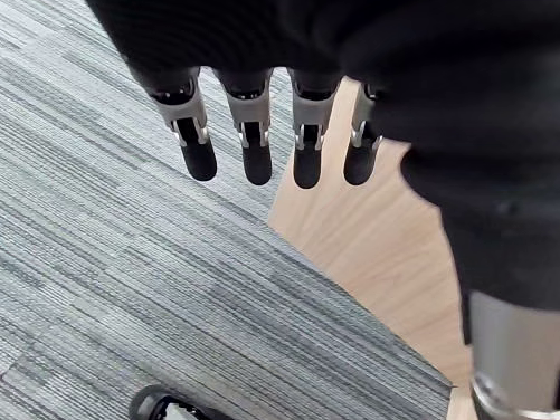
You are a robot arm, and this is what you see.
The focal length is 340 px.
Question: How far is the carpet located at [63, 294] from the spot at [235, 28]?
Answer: 56.4 centimeters

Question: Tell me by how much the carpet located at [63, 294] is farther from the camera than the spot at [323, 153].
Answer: 10.5 centimeters

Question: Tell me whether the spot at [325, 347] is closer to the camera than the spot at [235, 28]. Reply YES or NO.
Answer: NO

